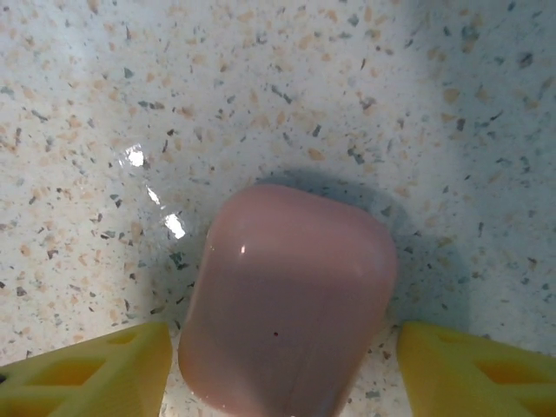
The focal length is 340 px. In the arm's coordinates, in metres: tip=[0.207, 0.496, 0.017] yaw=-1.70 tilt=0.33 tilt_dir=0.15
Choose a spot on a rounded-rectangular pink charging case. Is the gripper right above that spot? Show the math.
Rounded-rectangular pink charging case: pixel (291, 300)
Going straight down, the gripper lands at: (284, 338)
Gap right in the picture ≈ 0.003 m
Gap up in the picture ≈ 0.018 m
Picture right, in the arm's axes = (cos(yaw), sin(yaw)) = (cos(-1.70), sin(-1.70)) = (-0.129, -0.992)
Picture up, in the arm's axes = (-sin(yaw), cos(yaw)) = (0.992, -0.129)
Move = gap right × picture right + gap up × picture up = 0.003 × (-0.129, -0.992) + 0.018 × (0.992, -0.129) = (0.017, -0.005) m
Goal = tip + move = (0.207, 0.496) + (0.017, -0.005) = (0.224, 0.491) m
Distance to move = √(0.017² + (-0.005)²) = 0.018 m
Lined up (within 0.02 m)? 0.018 < 0.02, so yes
